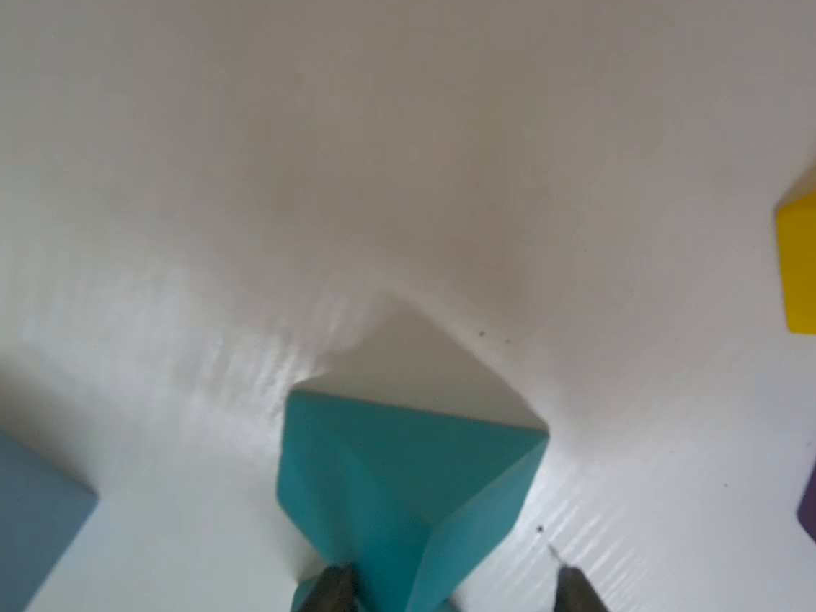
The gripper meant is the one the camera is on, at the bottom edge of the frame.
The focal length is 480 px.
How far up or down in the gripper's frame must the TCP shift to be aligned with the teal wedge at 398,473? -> 24 mm up
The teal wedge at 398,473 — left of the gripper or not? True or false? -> True
